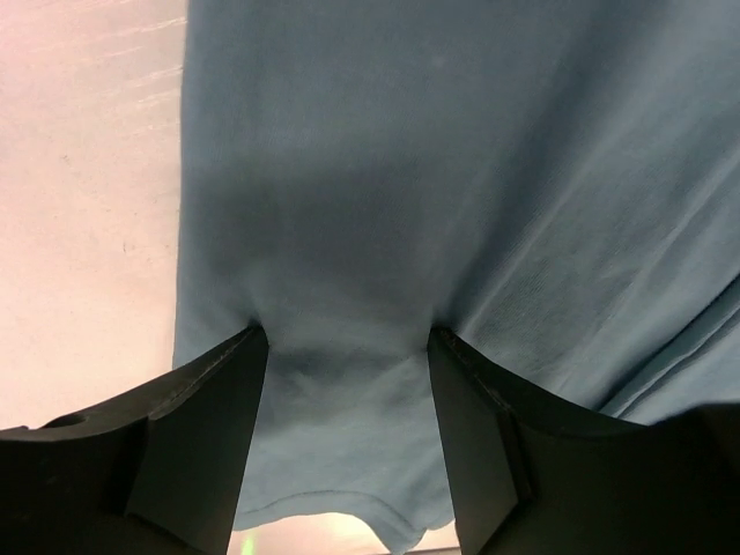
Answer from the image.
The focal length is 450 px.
**Which is nearer to the camera, would you say: the point at [552, 460] or the point at [449, 346]? Use a full sentence.**
Comparing how far the point at [552, 460] and the point at [449, 346] are from the camera, the nearer is the point at [552, 460].

**Can you tell how far the point at [309, 193] is from the camera? [centimetres] No need to be exact. Use a full sentence.**
In this image, the depth of the point at [309, 193] is roughly 11cm.

**Work out whether the point at [565, 429] or the point at [389, 39] is the more distant one. Use a full sentence.**
Comparing how far the point at [565, 429] and the point at [389, 39] are from the camera, the farther is the point at [389, 39].

**distance camera the point at [690, 153]
[centimetres] No need to be exact. Use a full sentence.**
In camera coordinates, the point at [690, 153] has a depth of 11cm.

**Checking: how far is the point at [600, 65] from my camera right now? [centimetres] No need to be exact. Use a full sentence.**
From the viewpoint of this photo, the point at [600, 65] is 9cm away.

